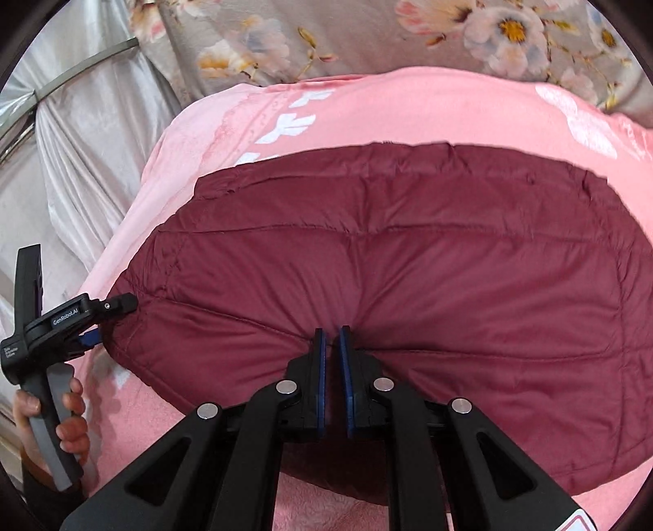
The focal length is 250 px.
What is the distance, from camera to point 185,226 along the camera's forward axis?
0.20 m

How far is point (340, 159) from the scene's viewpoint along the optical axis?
0.20 m

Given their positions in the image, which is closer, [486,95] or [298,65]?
[486,95]

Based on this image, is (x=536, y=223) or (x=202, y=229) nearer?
(x=536, y=223)

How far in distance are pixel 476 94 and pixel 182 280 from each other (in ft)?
1.70

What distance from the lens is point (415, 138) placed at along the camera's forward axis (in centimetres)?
28.6

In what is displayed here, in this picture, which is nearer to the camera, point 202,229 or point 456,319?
point 456,319

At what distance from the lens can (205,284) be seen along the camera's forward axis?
0.16 m

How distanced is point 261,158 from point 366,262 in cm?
31.4

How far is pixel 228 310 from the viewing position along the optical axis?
145 mm

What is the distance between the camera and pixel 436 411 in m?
0.07

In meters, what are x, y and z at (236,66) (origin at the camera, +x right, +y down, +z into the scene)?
(-0.252, -0.566, 0.480)

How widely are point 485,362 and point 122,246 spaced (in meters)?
0.54

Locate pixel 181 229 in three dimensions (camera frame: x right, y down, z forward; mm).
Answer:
(-134, -41, 201)

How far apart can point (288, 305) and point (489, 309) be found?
10.7 cm

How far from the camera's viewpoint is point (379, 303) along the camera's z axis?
12.7 cm

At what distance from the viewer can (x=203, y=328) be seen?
141 millimetres
